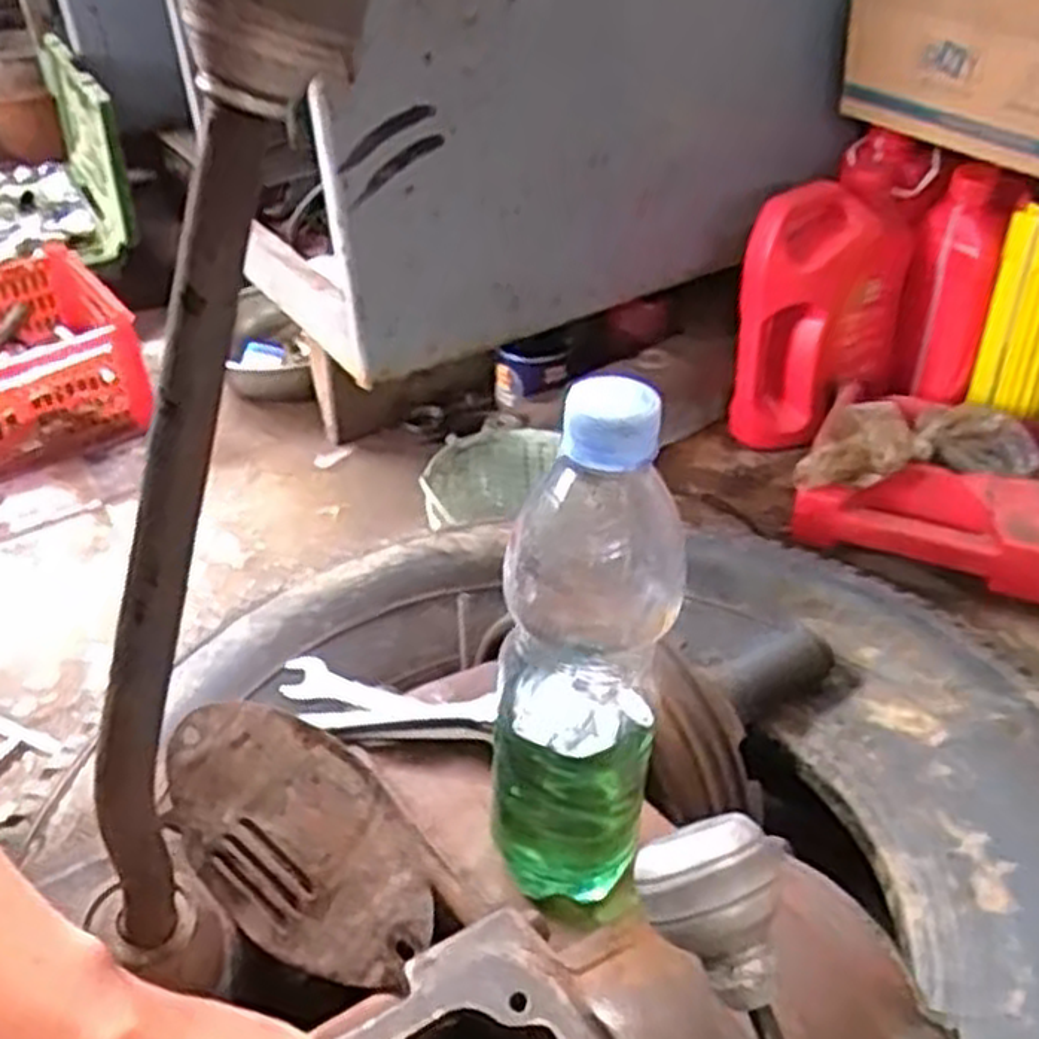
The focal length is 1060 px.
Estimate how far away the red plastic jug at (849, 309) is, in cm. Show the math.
Endpoints: (869, 129), (780, 449)
Actual size: about 36.2 cm
Size in pixels = sqrt((869 - 780)^2 + (449 - 129)^2) = 332 px
Distance from the camera = focal length * actual size / size in pixels = 1060 * 36.2 / 332 = 115.6 cm
